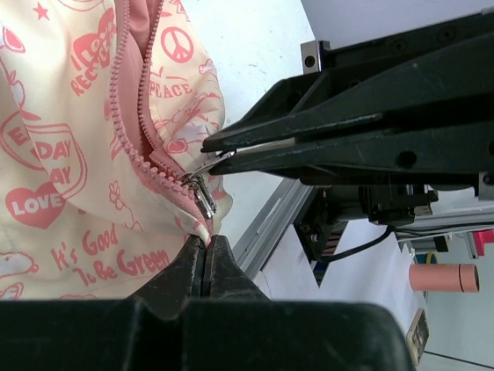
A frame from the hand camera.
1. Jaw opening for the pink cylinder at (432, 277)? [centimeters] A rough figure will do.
About 6 cm
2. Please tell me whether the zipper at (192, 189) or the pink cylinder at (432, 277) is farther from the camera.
The pink cylinder
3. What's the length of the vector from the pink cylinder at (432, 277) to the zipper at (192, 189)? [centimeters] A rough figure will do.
About 84 cm
